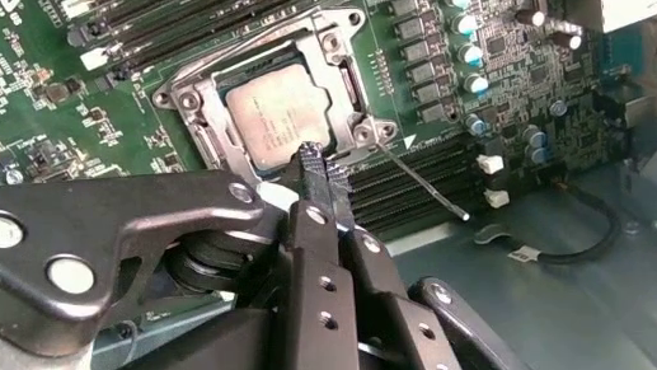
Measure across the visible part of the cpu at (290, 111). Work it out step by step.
Physical size ~ 4.3 cm
Opposite edges: (240, 135), (325, 95)
Size in pixels = sqrt((325 - 240)**2 + (135 - 95)**2) = 94 px
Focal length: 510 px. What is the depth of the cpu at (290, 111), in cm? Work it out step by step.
Distance = focal length * physical size / size in pixels = 510 * 4.3 / 94 = 23.3 cm
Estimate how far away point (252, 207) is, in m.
0.111
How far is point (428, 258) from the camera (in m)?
0.264
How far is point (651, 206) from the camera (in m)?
0.210
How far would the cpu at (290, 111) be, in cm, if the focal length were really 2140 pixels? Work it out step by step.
Distance = focal length * physical size / size in pixels = 2140 * 4.3 / 94 = 97.9 cm
